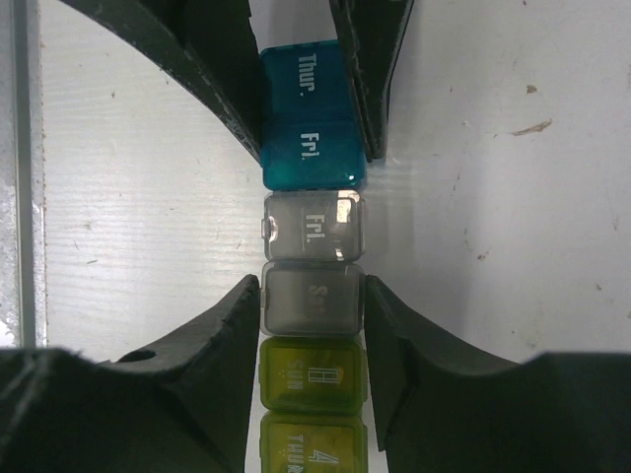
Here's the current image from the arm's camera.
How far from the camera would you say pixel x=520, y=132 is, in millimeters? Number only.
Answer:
158
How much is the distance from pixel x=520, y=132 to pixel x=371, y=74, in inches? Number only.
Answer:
3.3
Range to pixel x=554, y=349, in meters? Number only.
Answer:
0.160
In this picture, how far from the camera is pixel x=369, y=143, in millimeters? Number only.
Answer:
145
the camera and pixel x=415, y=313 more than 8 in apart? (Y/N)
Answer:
N
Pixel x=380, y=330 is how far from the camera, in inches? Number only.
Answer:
4.3
